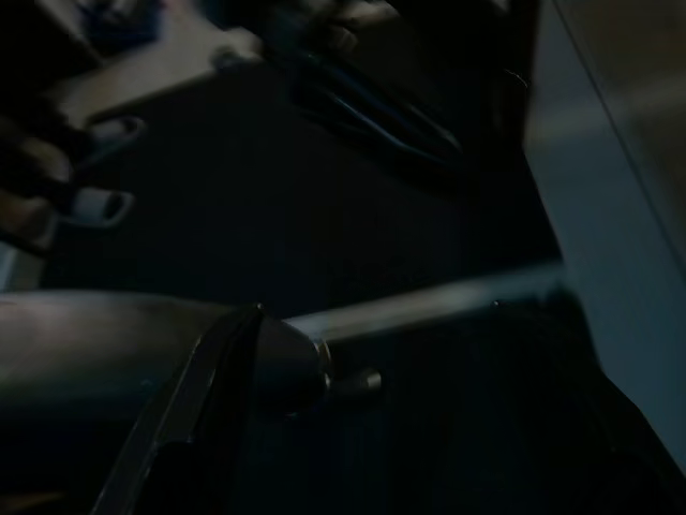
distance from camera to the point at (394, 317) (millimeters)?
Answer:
approximately 804 mm
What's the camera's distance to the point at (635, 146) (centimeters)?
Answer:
approximately 85.6 cm
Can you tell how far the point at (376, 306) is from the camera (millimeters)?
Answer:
approximately 830 mm
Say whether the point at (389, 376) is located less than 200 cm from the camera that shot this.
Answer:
yes
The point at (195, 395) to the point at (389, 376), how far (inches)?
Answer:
approximately 28.1 in
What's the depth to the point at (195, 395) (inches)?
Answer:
approximately 3.0 in
